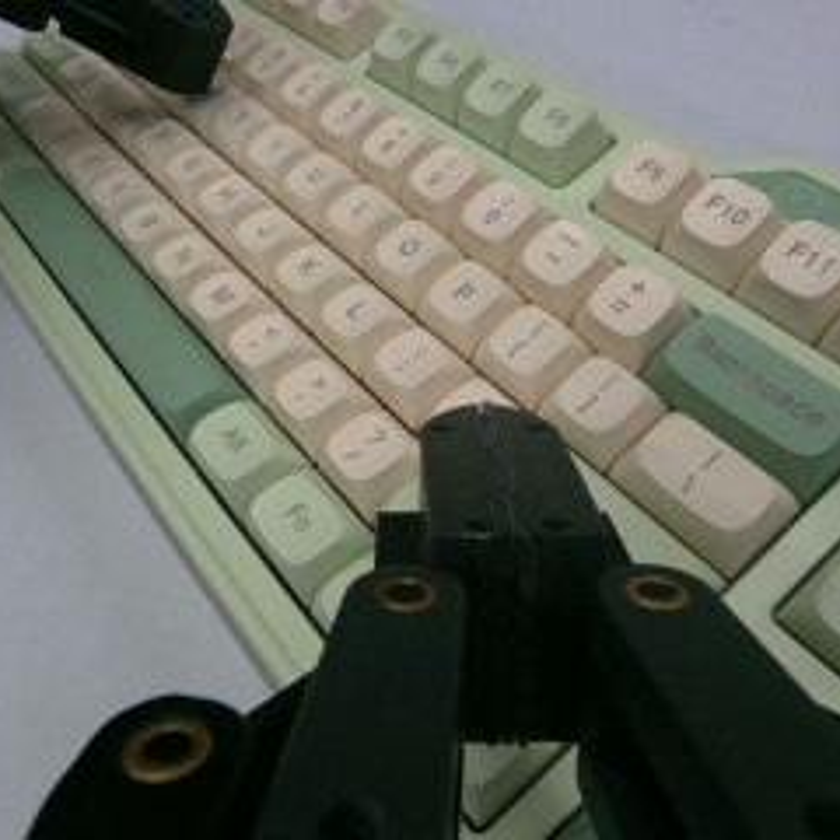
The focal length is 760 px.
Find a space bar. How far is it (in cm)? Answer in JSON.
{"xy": [183, 376], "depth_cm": 16.6}
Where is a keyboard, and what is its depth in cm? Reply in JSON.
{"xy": [358, 243], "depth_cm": 17.6}
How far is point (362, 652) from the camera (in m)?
0.063
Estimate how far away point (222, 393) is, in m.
0.162
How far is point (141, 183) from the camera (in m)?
0.207
